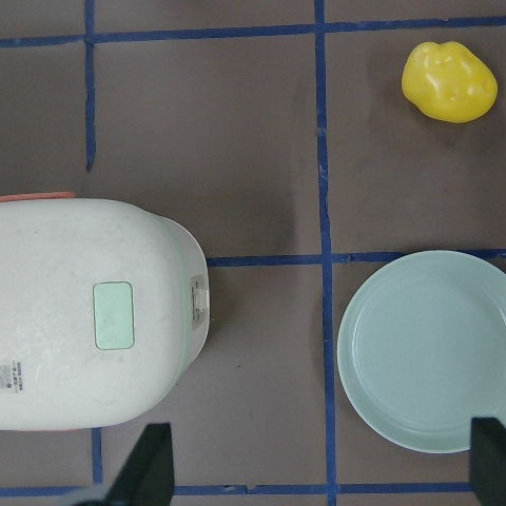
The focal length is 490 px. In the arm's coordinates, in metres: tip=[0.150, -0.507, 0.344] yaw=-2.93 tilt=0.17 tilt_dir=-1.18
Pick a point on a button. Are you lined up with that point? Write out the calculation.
Button: at (114, 305)
Where the gripper would land: (306, 328)
Error right in the picture ≈ -0.130 m
Error up in the picture ≈ 0.035 m
Picture right, in the arm's axes = (cos(yaw), sin(yaw)) = (cos(-2.93), sin(-2.93)) = (-0.978, -0.210)
Picture up, in the arm's axes = (-sin(yaw), cos(yaw)) = (0.210, -0.978)
Move = error right * picture right + error up * picture up = -0.130 * (-0.978, -0.210) + 0.035 * (0.210, -0.978) = (0.134, -0.007) m
Goal = tip + move = (0.150, -0.507) + (0.134, -0.007) = (0.284, -0.514) m
Distance to move = sqrt(0.134^2 + (-0.007)^2) = 0.134 m
Lined up (within 0.02 m)? 0.134 >= 0.02, so no
